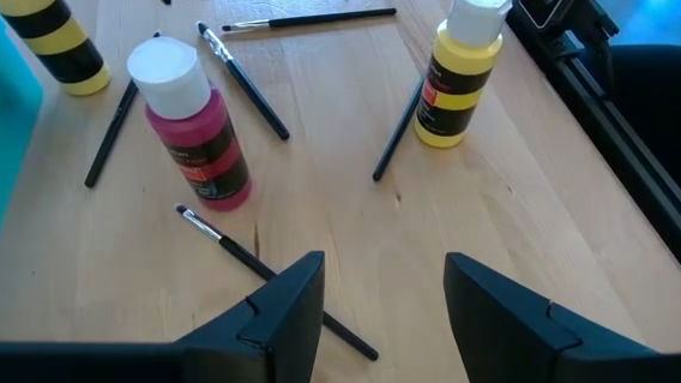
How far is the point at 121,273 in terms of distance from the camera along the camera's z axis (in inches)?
8.33

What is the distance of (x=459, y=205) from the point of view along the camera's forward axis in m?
0.234

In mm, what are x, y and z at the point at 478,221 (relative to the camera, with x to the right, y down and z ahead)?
(82, 18, 229)

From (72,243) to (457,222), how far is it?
22.2 cm

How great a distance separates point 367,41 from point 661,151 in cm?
22.3

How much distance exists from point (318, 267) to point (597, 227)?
208 mm

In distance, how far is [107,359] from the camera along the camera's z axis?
3.5 cm

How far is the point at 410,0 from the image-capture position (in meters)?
0.338

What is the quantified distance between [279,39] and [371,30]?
0.074 m

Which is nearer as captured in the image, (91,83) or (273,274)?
(273,274)

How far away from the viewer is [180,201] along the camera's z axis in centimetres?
23.5

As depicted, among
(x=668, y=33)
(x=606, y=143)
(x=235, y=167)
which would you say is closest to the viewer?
(x=235, y=167)

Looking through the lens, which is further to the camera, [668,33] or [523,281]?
[668,33]

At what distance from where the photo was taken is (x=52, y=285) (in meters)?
0.208

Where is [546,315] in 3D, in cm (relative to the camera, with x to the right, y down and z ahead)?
(3.6, 2.2, 6.7)

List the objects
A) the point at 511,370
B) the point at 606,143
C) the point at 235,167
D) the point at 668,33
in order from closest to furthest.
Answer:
the point at 511,370
the point at 235,167
the point at 606,143
the point at 668,33

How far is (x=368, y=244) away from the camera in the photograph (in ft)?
0.724

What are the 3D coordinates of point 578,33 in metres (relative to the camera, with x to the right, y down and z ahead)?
(0.172, -0.115, 0.278)

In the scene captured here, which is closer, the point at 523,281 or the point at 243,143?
the point at 523,281

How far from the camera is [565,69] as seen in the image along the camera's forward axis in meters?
0.290

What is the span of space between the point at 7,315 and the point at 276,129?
0.177m

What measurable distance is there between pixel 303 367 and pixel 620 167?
26.4cm

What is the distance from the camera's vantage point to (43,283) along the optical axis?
0.208 meters
